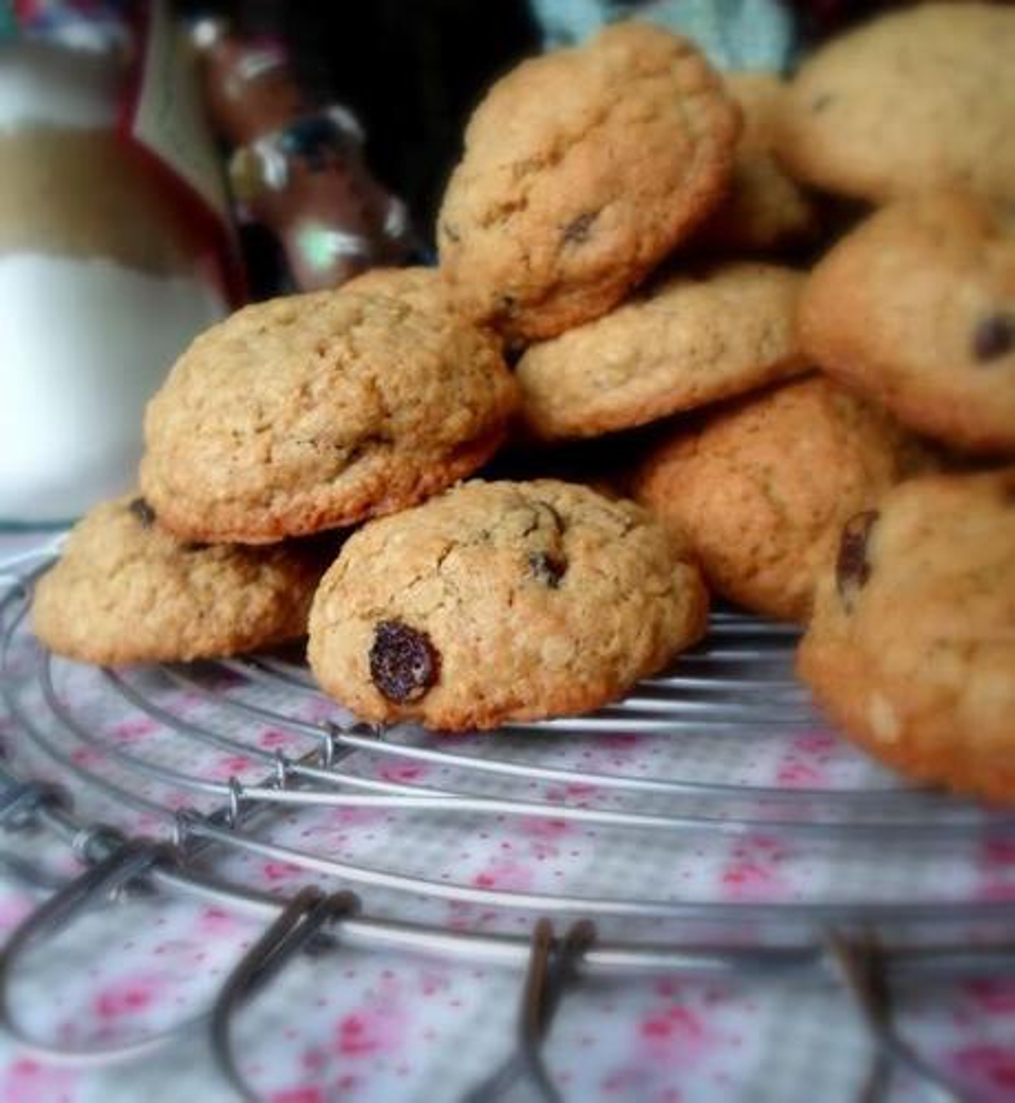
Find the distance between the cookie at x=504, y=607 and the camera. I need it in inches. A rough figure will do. 10 in
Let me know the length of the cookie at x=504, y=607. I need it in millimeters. 57 mm
